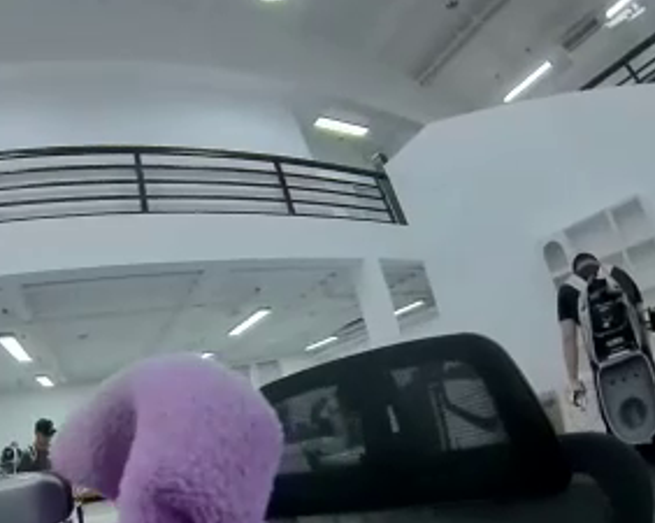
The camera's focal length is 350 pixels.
is point [447, 233] further away than 5 feet from cam
yep
What distance separates point [368, 298] from the camera in feet? Just the number.
11.2
From where the camera is, is point [240, 105] the more distant one compared to point [226, 235]?
yep
